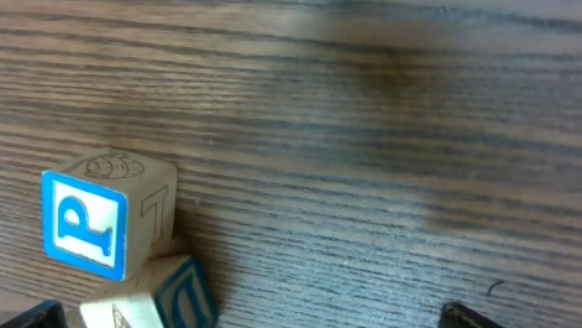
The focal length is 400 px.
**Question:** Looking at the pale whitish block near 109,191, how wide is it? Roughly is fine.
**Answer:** 0.04 metres

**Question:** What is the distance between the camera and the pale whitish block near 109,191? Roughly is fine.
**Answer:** 0.11 metres

